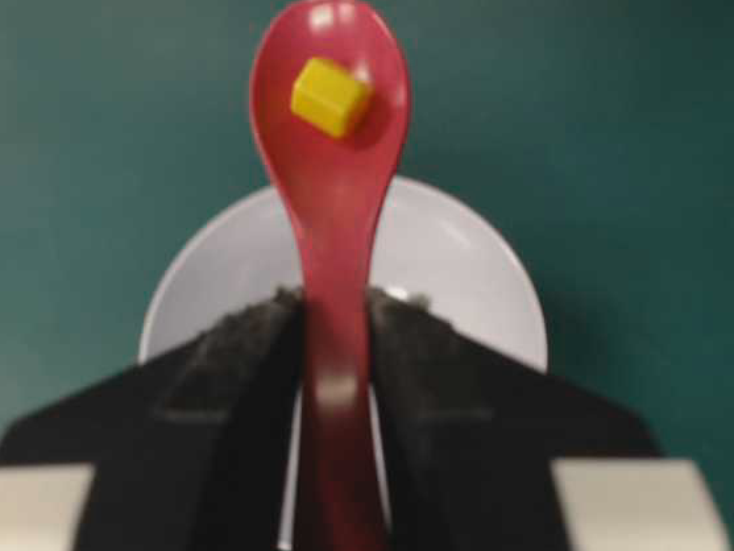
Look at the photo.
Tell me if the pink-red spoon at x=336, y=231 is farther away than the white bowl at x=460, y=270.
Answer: no
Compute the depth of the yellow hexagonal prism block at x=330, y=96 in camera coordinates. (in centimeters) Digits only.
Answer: 16.7
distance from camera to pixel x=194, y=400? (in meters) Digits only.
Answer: 0.094
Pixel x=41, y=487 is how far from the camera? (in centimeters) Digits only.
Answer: 7.4
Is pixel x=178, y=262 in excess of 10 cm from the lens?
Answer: yes
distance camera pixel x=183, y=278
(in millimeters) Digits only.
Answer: 336
